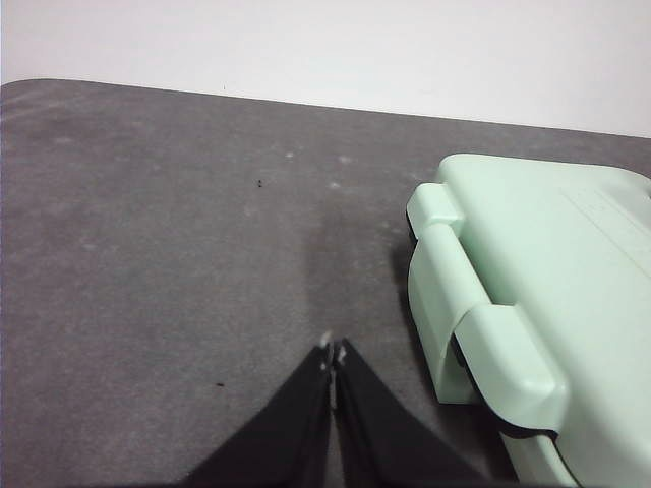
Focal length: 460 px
Depth-wise, of the point at (343, 230) and the point at (598, 303), the nearer is the point at (598, 303).
Depth-wise, of the point at (505, 420) and the point at (262, 463), the nearer is the point at (262, 463).
Depth-wise, of the point at (16, 73) and the point at (36, 443), the nearer is the point at (36, 443).
The image puts the point at (213, 390) at a depth of 24.9 cm.
